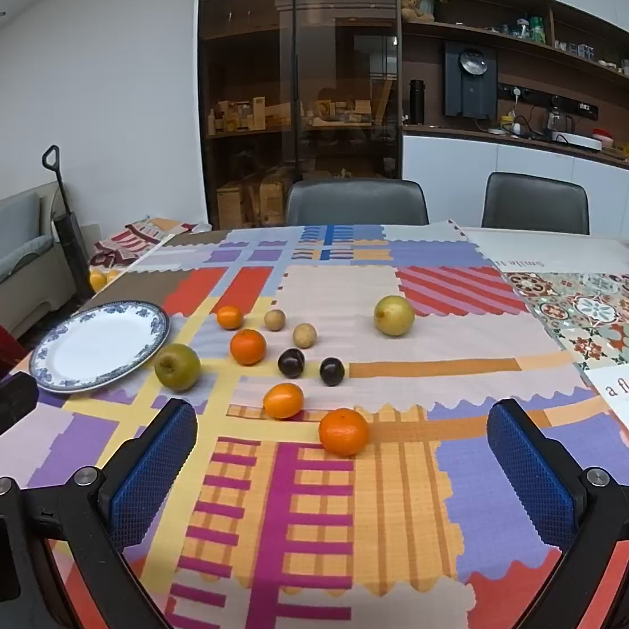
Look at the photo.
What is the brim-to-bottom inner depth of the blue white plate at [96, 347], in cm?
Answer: 1.1
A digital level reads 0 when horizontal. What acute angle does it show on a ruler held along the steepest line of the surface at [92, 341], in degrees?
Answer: 2
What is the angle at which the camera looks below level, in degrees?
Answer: 30
